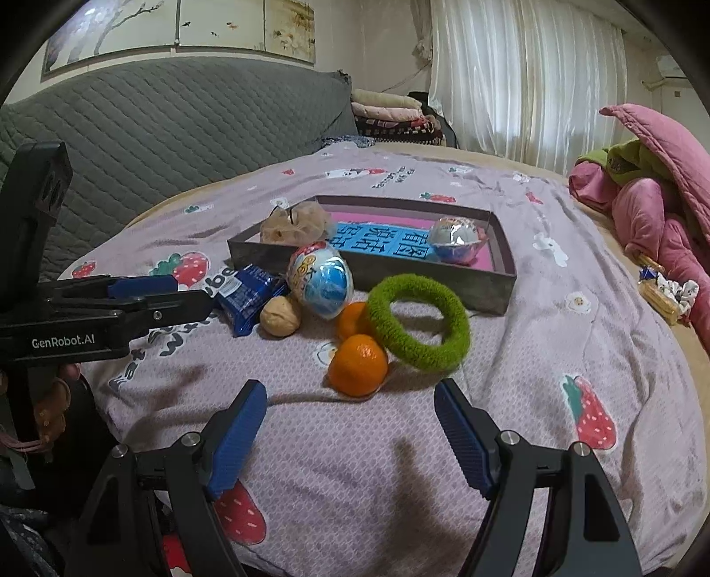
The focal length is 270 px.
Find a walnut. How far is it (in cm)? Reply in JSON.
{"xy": [279, 316], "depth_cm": 20.6}
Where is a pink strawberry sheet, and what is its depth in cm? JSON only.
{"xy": [554, 333], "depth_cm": 19.0}
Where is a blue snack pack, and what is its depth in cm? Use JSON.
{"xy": [249, 294], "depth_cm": 22.0}
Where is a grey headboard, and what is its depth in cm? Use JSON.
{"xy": [177, 124], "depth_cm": 58.3}
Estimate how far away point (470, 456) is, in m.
0.073
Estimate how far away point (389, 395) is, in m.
0.164
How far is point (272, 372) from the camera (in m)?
0.180
